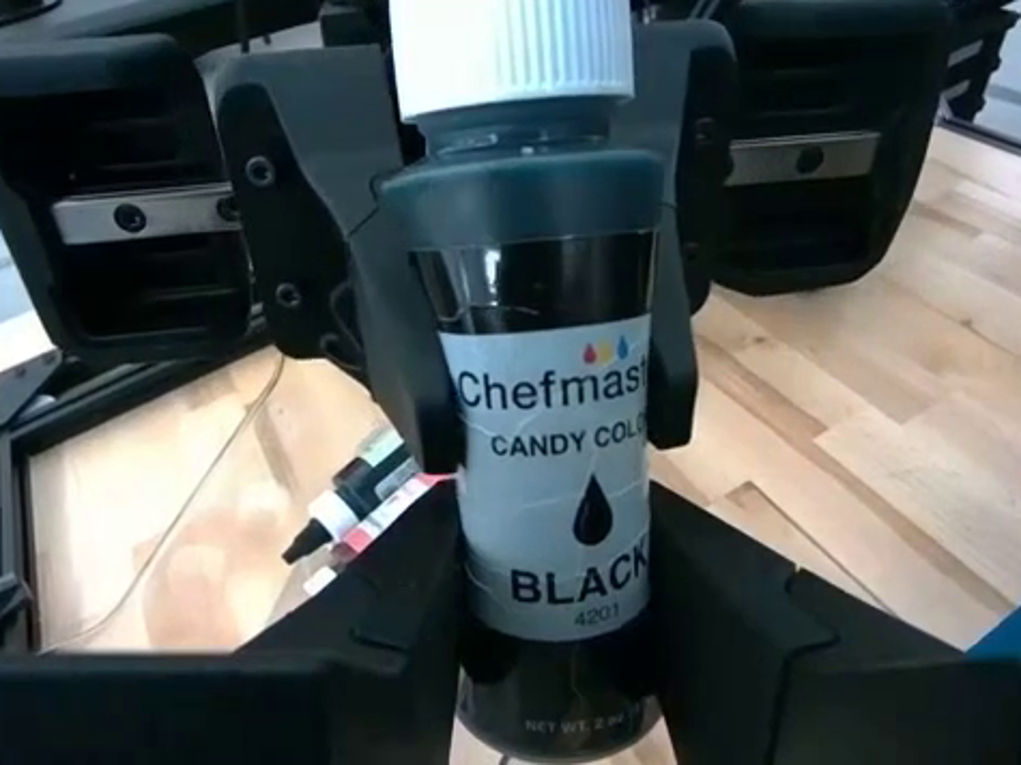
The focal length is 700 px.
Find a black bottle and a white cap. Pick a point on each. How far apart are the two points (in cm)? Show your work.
Black bottle: pixel (523, 205), depth ≈ 7.0 cm
White cap: pixel (491, 46), depth ≈ 6.8 cm
Gap across the image ≈ 1.6 cm
Depth gap = 7.0 - 6.8 = 0.2 cm
Straight-line distance = √(gap across the image² + depth gap²) = √(1.6² + 0.2²) = 1.6 cm
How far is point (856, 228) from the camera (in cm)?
16.0
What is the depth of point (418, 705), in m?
0.06
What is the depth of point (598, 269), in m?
0.07
